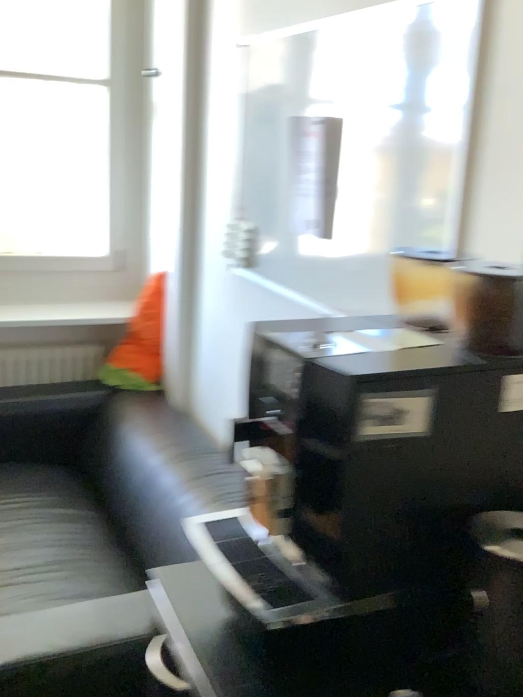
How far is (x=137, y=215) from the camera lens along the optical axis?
3562mm

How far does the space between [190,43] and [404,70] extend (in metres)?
1.41

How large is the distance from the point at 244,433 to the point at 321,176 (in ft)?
3.00

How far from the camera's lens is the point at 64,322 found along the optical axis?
10.8 ft

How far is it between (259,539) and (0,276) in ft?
8.39

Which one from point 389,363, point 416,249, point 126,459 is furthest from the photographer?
point 126,459

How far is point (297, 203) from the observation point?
2.02 metres

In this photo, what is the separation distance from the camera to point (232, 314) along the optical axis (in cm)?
249

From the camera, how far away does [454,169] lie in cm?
145

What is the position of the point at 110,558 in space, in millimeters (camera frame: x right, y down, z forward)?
(-444, 621, 2456)

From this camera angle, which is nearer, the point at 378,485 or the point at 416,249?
the point at 378,485

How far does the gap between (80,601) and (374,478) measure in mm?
1023

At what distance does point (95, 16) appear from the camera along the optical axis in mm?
3345

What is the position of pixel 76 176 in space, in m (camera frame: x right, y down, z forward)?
(-0.79, -0.73, 3.51)

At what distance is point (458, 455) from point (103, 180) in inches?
110

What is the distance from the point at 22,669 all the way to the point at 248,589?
2.18ft

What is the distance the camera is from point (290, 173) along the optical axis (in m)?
2.05

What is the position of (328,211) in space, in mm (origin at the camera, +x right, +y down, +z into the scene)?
(155, -319, 1883)

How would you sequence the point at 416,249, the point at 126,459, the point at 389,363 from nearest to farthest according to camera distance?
the point at 389,363 → the point at 416,249 → the point at 126,459

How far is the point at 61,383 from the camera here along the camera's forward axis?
341 centimetres

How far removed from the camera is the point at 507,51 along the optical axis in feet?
4.30

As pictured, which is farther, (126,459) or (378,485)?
(126,459)
